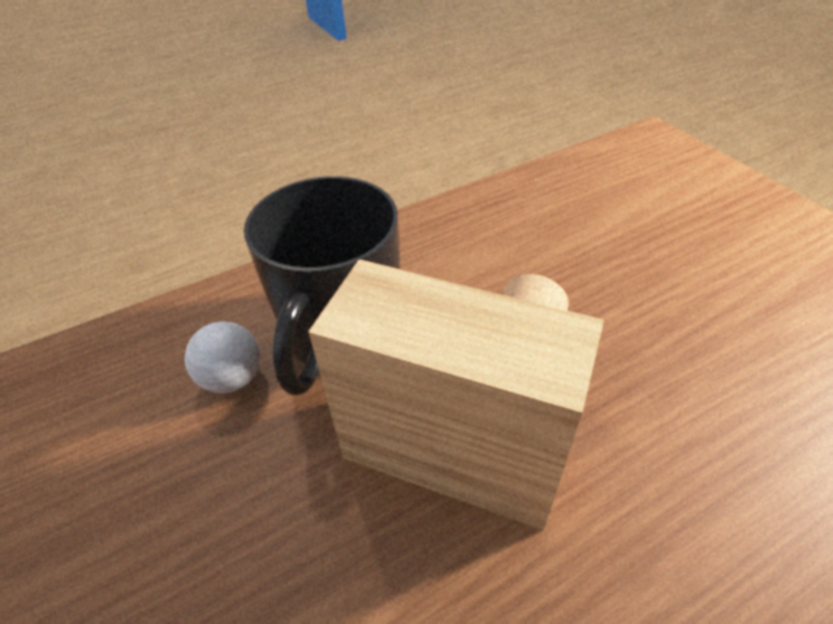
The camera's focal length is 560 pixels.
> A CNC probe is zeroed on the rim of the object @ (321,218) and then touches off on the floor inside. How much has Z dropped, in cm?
8.7 cm.
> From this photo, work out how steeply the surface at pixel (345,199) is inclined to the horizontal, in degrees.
89°.
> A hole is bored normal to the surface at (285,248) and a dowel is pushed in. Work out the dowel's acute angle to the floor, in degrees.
3°.
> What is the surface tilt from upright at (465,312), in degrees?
90°.
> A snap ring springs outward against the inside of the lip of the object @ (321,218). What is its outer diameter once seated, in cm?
8.1 cm.
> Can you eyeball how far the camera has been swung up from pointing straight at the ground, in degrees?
43°.
